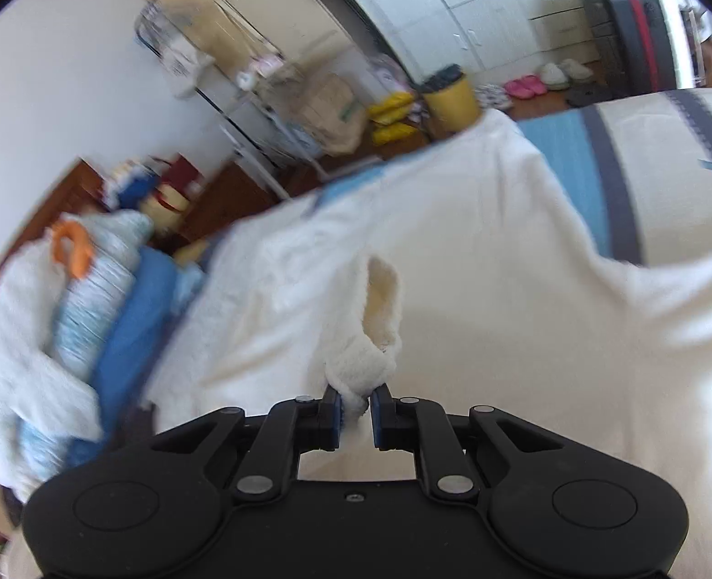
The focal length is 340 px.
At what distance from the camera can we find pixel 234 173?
129.1 centimetres

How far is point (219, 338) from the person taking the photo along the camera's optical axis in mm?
570

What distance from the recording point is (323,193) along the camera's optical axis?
0.654 m

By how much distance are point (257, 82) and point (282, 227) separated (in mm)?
861

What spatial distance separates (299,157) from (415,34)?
2.878 feet

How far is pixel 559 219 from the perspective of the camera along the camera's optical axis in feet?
0.828

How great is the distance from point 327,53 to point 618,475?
6.450 ft

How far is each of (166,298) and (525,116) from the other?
4.749 ft

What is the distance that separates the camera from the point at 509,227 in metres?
0.284

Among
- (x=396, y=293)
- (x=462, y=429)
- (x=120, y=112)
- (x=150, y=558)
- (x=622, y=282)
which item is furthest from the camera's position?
(x=120, y=112)

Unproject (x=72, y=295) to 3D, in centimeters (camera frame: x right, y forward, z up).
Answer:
(-62.3, 55.6, -0.1)

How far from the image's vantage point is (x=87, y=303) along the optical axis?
56.1 centimetres

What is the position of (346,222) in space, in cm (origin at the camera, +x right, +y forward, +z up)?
(-1.3, 47.5, 9.4)

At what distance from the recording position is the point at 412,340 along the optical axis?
0.935 ft

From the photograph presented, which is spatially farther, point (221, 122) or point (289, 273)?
point (221, 122)

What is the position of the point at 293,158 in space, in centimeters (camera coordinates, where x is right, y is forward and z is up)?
(-33.6, 172.2, 70.7)

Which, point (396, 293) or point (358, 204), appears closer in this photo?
point (396, 293)

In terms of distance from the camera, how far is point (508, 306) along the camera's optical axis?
0.802 feet

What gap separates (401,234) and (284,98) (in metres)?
1.731

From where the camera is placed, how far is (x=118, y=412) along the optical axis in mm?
600

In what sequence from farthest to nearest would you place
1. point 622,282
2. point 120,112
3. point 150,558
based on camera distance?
point 120,112
point 622,282
point 150,558

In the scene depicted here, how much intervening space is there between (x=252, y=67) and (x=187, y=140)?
0.612 metres

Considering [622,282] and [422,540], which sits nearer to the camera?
[422,540]
